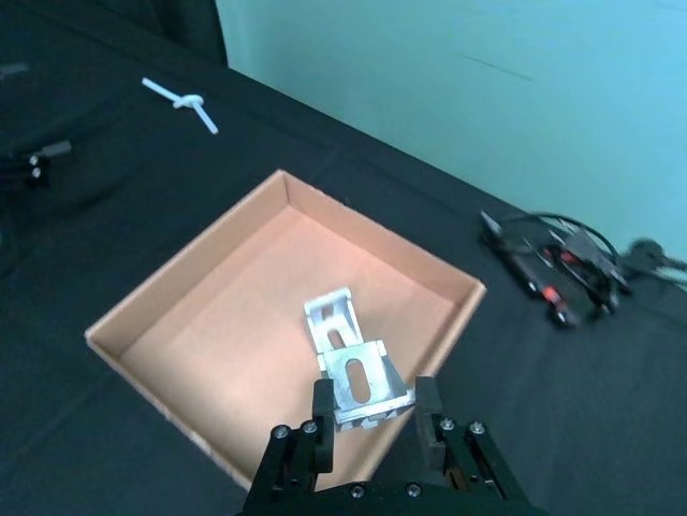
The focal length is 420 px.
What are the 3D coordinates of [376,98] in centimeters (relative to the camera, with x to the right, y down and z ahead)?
(6.4, -30.6, 80.3)

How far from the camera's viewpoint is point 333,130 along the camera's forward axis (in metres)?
0.468

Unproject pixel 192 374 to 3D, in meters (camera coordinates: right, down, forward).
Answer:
(-0.109, 0.084, 0.306)

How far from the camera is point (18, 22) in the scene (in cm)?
57.5

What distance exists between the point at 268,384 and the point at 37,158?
0.235m

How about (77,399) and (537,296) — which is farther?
(537,296)

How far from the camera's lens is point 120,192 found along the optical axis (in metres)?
0.408

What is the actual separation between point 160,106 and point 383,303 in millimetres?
350

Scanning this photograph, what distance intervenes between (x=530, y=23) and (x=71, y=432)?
2.220 feet

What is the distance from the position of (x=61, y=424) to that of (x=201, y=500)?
0.370ft

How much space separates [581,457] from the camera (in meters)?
0.286

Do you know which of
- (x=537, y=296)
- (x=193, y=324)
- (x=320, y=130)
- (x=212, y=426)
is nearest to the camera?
(x=212, y=426)

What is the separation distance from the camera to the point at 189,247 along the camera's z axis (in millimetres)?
323

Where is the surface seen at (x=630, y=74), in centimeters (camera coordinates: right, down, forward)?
(37.0, -23.6, 53.7)

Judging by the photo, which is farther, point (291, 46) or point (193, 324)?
point (291, 46)

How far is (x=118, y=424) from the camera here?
28.8 cm

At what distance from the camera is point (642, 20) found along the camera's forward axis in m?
0.495

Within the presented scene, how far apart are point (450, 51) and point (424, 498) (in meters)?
0.690

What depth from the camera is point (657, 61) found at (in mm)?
512

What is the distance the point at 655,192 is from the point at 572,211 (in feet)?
0.406

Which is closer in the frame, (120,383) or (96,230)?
(120,383)

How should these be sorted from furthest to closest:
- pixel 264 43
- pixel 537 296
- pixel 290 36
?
1. pixel 264 43
2. pixel 290 36
3. pixel 537 296

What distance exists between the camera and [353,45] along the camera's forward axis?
0.753m
